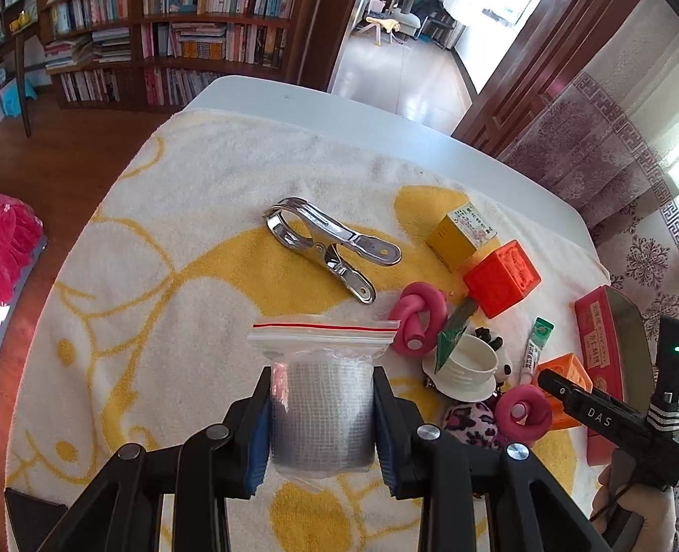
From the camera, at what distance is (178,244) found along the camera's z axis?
226 mm

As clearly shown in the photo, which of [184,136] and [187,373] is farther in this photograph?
[184,136]

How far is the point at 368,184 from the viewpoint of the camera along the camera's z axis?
0.319 meters

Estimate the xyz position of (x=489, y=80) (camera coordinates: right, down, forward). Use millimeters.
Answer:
(753, -984, 1142)

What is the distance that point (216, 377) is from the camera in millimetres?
186

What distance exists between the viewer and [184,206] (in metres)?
0.244

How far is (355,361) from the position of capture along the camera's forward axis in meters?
0.103

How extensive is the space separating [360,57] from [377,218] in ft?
8.911

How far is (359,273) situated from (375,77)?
2420 millimetres

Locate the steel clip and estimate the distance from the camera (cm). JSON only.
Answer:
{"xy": [329, 246], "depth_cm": 23.7}

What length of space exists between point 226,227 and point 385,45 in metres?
3.522

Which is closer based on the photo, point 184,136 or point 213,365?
point 213,365

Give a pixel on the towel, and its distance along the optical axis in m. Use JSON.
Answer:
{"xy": [202, 226], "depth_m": 0.240}

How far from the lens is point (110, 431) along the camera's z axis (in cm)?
14.0

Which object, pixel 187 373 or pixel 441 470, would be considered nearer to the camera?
pixel 441 470

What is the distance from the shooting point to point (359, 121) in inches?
15.75

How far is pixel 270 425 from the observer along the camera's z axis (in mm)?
93

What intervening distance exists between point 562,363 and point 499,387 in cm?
7.3

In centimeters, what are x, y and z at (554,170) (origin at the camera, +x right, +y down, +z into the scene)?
(46.8, -23.7, 50.5)

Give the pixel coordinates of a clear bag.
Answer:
(322, 393)
